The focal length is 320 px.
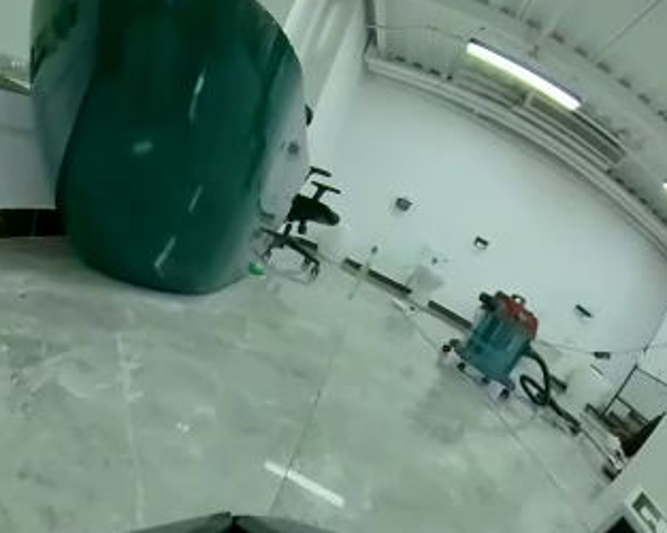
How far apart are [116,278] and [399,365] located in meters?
1.01

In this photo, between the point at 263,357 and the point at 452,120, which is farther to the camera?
the point at 452,120

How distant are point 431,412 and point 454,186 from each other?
3.93 meters

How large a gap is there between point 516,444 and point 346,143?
4.06 m

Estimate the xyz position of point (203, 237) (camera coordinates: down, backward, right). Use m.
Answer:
(-0.082, -0.769, -0.314)

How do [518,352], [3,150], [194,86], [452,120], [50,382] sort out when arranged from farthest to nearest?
[452,120], [518,352], [3,150], [194,86], [50,382]

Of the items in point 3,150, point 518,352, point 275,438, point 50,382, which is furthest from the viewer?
point 518,352

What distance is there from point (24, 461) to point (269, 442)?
1.132ft

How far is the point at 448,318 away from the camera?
14.482ft

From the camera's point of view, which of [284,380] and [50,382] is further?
[284,380]

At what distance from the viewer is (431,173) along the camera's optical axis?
4.37 m

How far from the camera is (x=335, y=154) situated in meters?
4.46

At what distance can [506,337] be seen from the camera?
5.176 ft

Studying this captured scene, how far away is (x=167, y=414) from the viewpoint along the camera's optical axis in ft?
1.24

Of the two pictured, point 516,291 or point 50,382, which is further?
point 516,291

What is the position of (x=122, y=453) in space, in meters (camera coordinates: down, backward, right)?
(0.212, -0.275, -0.239)

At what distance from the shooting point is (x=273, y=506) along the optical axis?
1.062 feet

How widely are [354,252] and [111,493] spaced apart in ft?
14.22

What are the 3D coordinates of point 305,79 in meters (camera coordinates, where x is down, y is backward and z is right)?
(-1.776, -3.070, -0.174)

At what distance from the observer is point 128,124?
1.774 ft

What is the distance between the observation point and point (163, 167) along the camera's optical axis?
0.61 metres

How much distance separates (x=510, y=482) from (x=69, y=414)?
1.00 meters

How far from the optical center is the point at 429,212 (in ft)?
14.40
